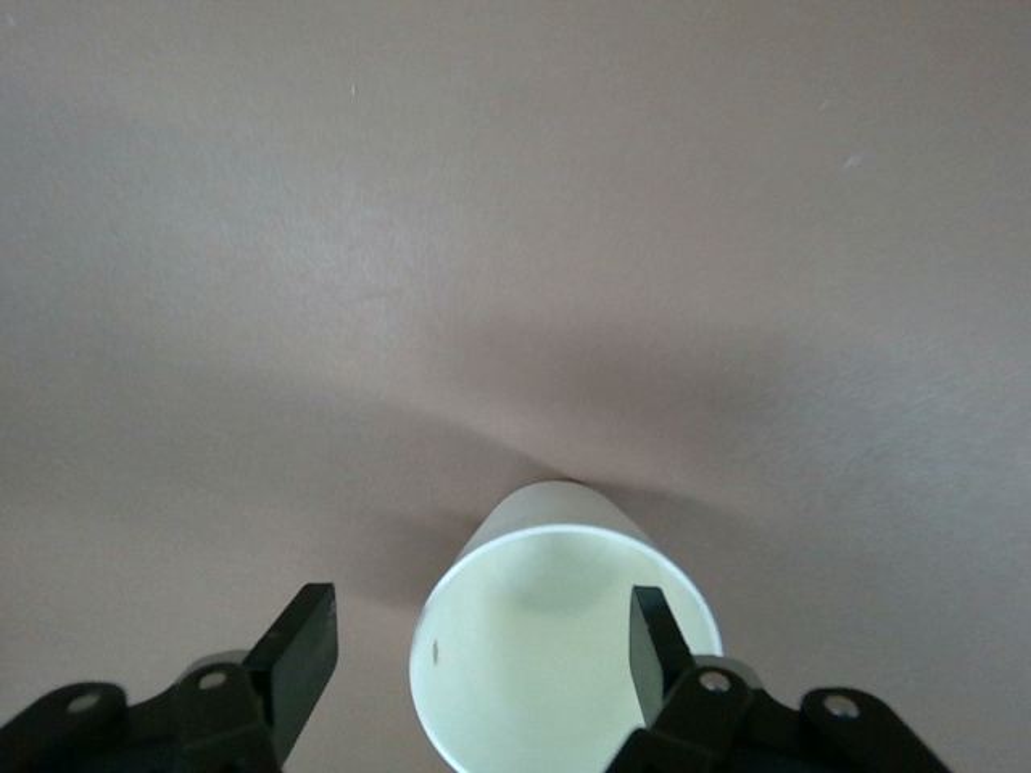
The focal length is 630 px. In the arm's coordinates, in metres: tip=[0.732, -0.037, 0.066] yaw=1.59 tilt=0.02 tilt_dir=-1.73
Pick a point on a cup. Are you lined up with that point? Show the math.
Cup: pixel (556, 669)
Going straight down, the gripper lands at: (495, 545)
Error right in the picture ~ 0.021 m
Error up in the picture ~ -0.034 m
Picture right, in the arm's axes = (cos(yaw), sin(yaw)) = (cos(1.59), sin(1.59)) = (-0.019, 1.000)
Picture up, in the arm's axes = (-sin(yaw), cos(yaw)) = (-1.000, -0.019)
Move = error right * picture right + error up * picture up = 0.021 * (-0.019, 1.000) + (-0.034) * (-1.000, -0.019) = (0.034, 0.022) m
Target = tip + move = (0.732, -0.037) + (0.034, 0.022) = (0.766, -0.015) m
Distance to move = sqrt(0.034**2 + 0.022**2) = 0.040 m
Lined up (within 0.02 m)? 0.040 >= 0.02, so no
